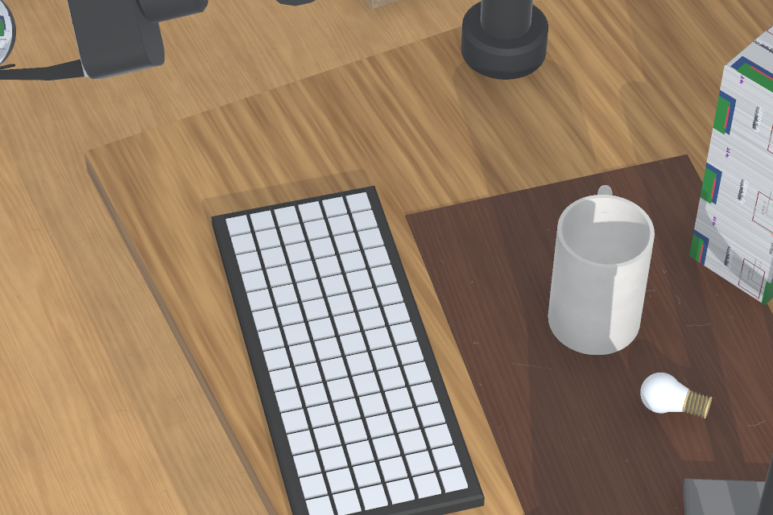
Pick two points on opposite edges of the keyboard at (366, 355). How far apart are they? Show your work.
Actual size ≈ 13.1 cm
Endpoints: (256, 386), (428, 338)
Apparent size = √((428 - 256)² + (386 - 338)²) = 179 px
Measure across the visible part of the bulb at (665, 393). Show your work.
Actual size ≈ 4.9 cm
Endpoints: (642, 386), (708, 408)
Apparent size = √((708 - 642)² + (408 - 386)²) = 70 px
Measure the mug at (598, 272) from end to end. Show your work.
Actual size ≈ 11.9 cm
Endpoints: (586, 353), (611, 195)
Apparent size = √((611 - 586)² + (353 - 195)²) = 160 px
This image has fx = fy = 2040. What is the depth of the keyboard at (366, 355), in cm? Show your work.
Distance from the camera = focal length × actual size / apparent size = 2040 × 13.1 / 179 = 149.3 cm
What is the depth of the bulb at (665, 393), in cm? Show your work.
Distance from the camera = focal length × actual size / apparent size = 2040 × 4.9 / 70 = 142.8 cm
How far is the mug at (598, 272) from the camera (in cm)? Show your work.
Distance from the camera = focal length × actual size / apparent size = 2040 × 11.9 / 160 = 151.7 cm
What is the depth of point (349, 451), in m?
1.42
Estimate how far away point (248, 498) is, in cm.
225.2
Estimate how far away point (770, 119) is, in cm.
140.5
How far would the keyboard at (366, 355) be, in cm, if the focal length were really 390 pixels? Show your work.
Distance from the camera = focal length × actual size / apparent size = 390 × 13.1 / 179 = 28.5 cm
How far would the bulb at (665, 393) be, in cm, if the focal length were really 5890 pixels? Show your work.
Distance from the camera = focal length × actual size / apparent size = 5890 × 4.9 / 70 = 412.3 cm
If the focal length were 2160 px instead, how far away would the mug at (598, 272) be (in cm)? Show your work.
Distance from the camera = focal length × actual size / apparent size = 2160 × 11.9 / 160 = 160.7 cm
